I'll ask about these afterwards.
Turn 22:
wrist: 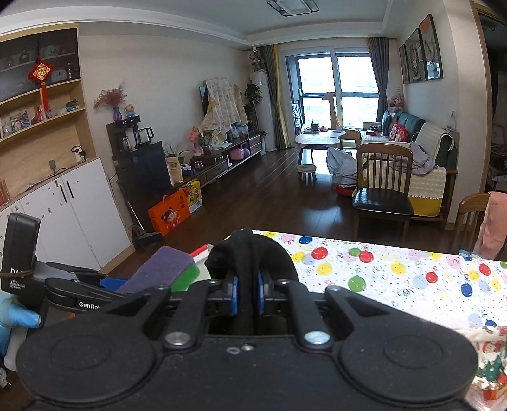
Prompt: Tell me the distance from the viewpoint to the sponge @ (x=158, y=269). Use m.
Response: 0.29

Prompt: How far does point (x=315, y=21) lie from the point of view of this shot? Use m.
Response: 2.84

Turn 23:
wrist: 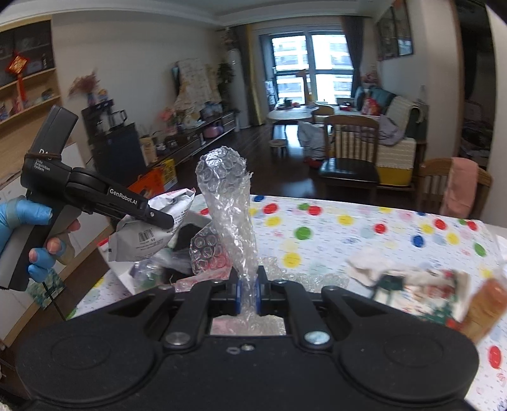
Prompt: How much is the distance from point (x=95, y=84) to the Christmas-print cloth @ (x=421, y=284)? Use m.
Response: 2.77

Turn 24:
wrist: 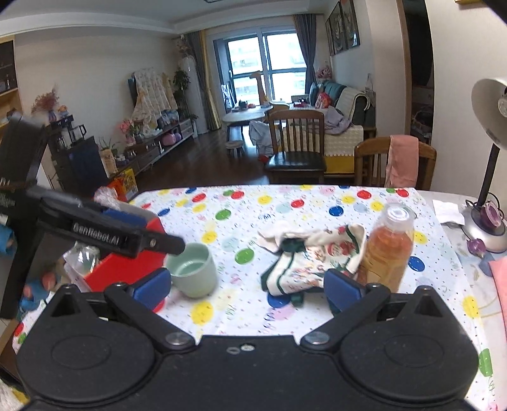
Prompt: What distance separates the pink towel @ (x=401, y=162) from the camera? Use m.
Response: 0.91

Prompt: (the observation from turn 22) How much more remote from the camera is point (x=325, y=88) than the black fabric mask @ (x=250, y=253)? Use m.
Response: 3.95

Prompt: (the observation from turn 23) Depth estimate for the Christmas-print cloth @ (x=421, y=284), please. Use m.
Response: 0.31

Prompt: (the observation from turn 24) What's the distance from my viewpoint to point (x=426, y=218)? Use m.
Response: 0.47

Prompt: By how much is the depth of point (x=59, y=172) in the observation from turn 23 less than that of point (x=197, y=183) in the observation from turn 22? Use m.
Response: 2.53

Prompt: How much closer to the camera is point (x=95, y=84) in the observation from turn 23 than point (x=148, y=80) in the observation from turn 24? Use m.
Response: 1.38

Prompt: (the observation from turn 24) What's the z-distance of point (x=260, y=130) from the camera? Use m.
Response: 2.52

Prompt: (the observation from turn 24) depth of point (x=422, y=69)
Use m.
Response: 2.84

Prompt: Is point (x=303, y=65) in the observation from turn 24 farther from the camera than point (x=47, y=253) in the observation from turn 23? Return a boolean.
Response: True

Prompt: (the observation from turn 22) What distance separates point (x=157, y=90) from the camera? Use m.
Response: 2.44

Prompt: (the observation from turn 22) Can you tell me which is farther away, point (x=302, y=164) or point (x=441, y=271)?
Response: point (x=302, y=164)

